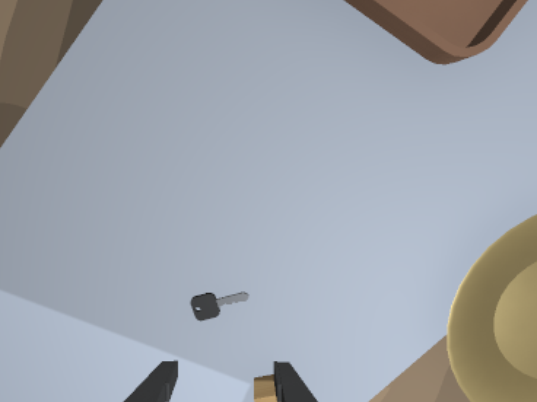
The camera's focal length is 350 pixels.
hand lateral shift for the key seen at (213, 305):
left: 1.4 centimetres
move to the cube seen at (267, 401) in tool frame:
right: 2.5 centimetres, then down: 6.5 centimetres, then forward: 7.6 centimetres
point (76, 290) above/below tool axis (wrist cam):
up: 0.7 centimetres
